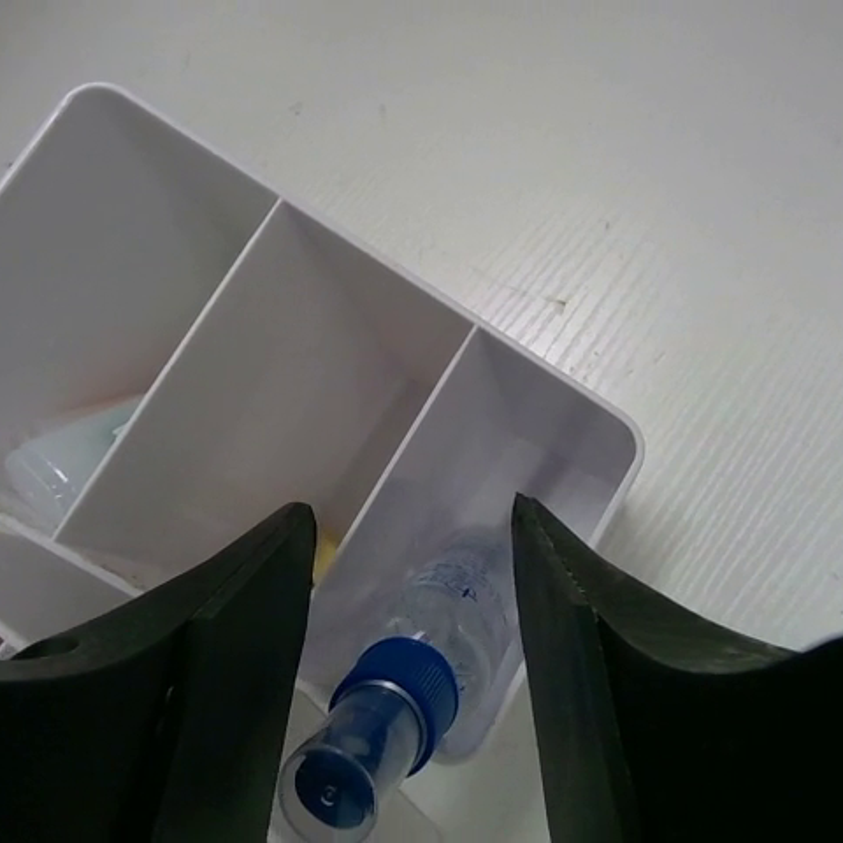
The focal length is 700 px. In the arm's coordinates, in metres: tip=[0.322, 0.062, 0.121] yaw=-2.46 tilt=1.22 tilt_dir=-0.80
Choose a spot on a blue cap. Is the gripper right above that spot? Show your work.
Blue cap: at (404, 662)
Spot straight below the gripper: (480, 565)
Gap right in the picture ≈ -0.004 m
Gap up in the picture ≈ -0.029 m
Picture right, in the arm's axes = (cos(yaw), sin(yaw)) = (cos(-2.46), sin(-2.46)) = (-0.777, -0.630)
Picture up, in the arm's axes = (-sin(yaw), cos(yaw)) = (0.630, -0.777)
Move = gap right × picture right + gap up × picture up = -0.004 × (-0.777, -0.630) + (-0.029) × (0.630, -0.777) = (-0.015, 0.025) m
New position = tip + move = (0.322, 0.062) + (-0.015, 0.025) = (0.307, 0.087) m
Length of the move = √((-0.015)² + 0.025²) = 0.029 m
Lined up (within 0.02 m)? 0.029 ≥ 0.02, so no
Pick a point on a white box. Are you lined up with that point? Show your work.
White box: at (127, 264)
Spot straight below the gripper: (480, 565)
Gap right in the picture ≈ -0.075 m
Gap up in the picture ≈ 0.070 m
Picture right, in the arm's axes = (cos(yaw), sin(yaw)) = (cos(-2.46), sin(-2.46)) = (-0.777, -0.630)
Picture up, in the arm's axes = (-sin(yaw), cos(yaw)) = (0.630, -0.777)
Move = gap right × picture right + gap up × picture up = -0.075 × (-0.777, -0.630) + 0.070 × (0.630, -0.777) = (0.102, -0.007) m
New position = tip + move = (0.322, 0.062) + (0.102, -0.007) = (0.424, 0.055) m
Length of the move = √(0.102² + (-0.007)²) = 0.102 m
Lined up (within 0.02 m)? 0.102 ≥ 0.02, so no
